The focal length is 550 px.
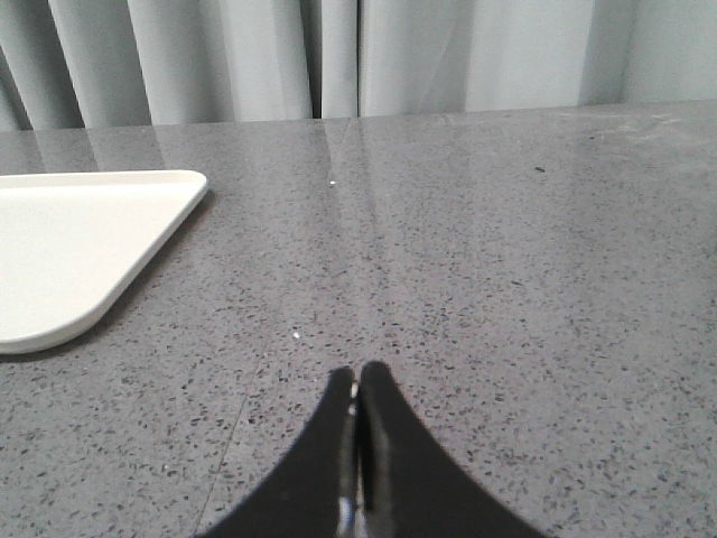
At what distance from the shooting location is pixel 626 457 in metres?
0.189

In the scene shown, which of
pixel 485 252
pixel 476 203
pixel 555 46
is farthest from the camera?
pixel 555 46

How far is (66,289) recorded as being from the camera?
310 millimetres

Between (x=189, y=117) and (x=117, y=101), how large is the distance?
0.310 ft

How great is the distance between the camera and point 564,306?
26.8 centimetres

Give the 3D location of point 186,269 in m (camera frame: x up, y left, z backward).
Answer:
(-0.008, 0.099, -0.325)

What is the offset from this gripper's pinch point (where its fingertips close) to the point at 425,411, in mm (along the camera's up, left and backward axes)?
(-28, -24, -96)

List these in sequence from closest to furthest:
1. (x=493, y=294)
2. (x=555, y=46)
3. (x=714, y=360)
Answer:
1. (x=714, y=360)
2. (x=493, y=294)
3. (x=555, y=46)

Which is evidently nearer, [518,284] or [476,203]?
[518,284]

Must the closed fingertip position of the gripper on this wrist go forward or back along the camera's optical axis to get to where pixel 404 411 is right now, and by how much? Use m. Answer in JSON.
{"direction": "back", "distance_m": 0.025}

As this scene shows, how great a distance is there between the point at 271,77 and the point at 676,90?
43.7 cm

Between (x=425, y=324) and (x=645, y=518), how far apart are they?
11.8 centimetres

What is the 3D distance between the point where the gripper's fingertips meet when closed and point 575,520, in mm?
96

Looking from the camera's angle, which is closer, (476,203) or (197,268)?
(197,268)

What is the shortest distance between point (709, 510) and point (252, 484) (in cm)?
14.4

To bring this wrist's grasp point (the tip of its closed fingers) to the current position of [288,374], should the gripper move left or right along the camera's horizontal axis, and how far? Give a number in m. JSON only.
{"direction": "left", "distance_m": 0.031}

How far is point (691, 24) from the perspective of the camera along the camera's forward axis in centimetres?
56.6

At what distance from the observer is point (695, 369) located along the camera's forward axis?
22.4 cm

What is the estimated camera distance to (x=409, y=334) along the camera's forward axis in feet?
0.838

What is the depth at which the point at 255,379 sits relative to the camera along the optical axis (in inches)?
9.27

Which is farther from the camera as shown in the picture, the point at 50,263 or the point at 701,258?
the point at 50,263

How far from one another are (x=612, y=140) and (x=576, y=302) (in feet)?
0.886

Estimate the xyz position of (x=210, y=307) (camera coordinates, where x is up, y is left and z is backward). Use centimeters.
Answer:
(-2.7, 7.5, -28.7)

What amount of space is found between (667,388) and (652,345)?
0.027m

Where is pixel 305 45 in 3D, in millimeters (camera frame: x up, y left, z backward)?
(229, 54, -602)

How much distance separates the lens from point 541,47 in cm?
57.7

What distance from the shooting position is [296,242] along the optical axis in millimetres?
348
